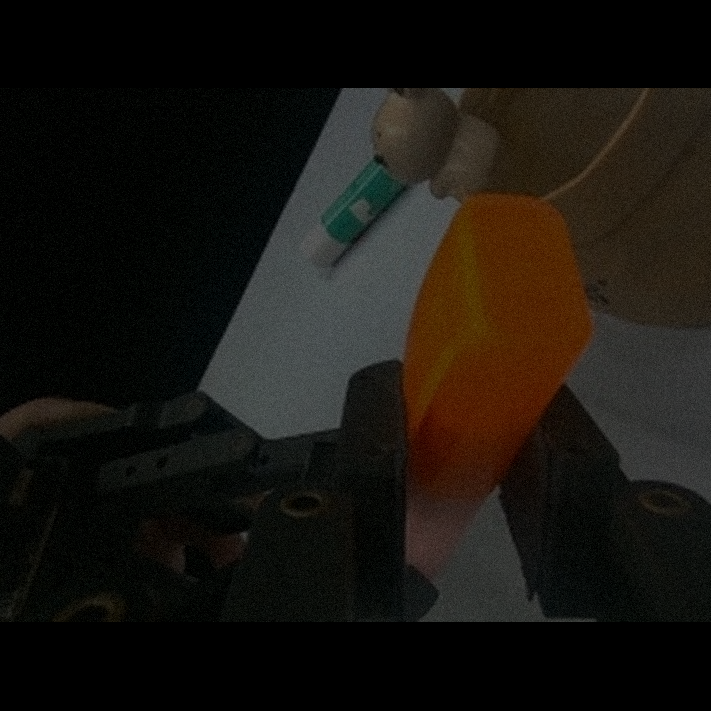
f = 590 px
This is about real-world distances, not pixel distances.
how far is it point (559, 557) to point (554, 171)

6 inches.

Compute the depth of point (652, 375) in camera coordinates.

7 inches.

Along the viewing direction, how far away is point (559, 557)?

3 inches.

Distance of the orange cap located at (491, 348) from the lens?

3 inches.

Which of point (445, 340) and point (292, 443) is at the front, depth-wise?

Point (445, 340).

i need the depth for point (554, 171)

8 inches.

